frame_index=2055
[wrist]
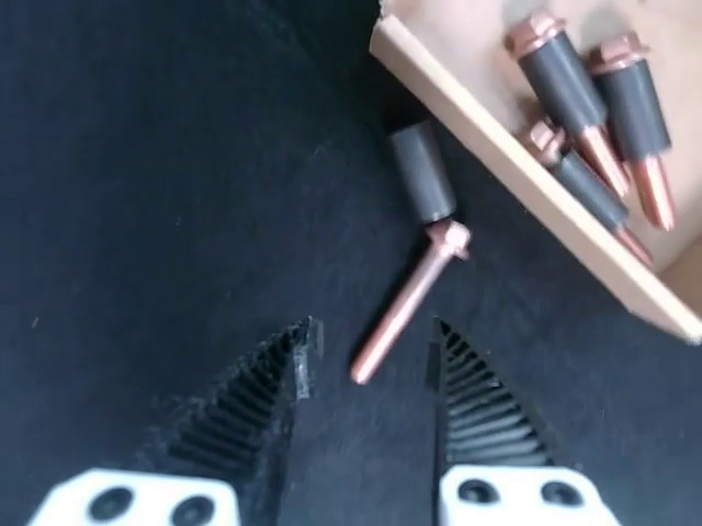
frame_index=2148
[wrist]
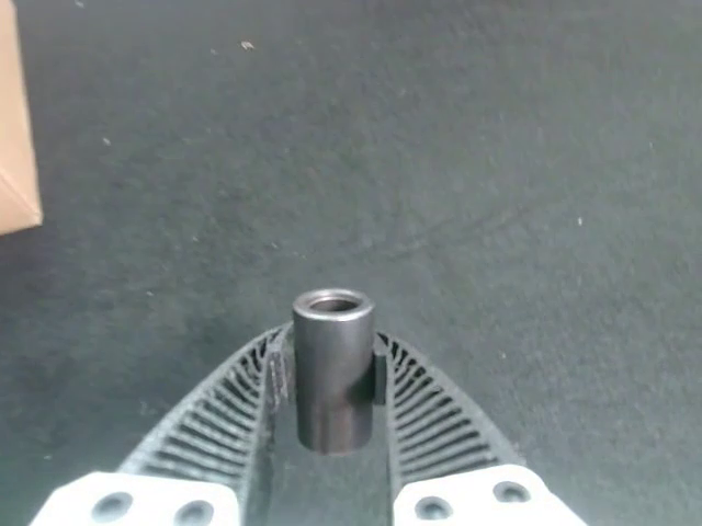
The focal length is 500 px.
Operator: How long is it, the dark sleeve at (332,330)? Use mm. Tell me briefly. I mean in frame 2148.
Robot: Around 41 mm, longest side.
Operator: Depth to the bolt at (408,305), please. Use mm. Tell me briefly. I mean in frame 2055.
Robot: 204 mm, roughly.
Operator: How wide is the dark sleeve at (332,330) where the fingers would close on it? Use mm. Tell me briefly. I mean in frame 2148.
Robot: roughly 19 mm
